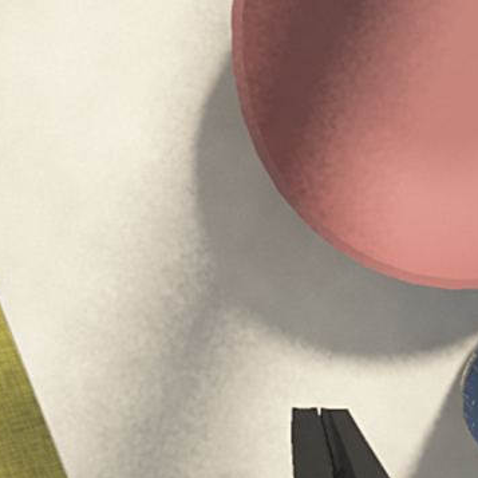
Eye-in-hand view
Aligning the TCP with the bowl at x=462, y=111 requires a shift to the right.
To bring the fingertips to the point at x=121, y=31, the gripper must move 6.0 cm left, 10.6 cm up and 5.8 cm forward.
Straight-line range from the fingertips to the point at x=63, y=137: 12.4 cm.
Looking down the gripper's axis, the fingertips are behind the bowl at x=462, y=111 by 5.3 cm.
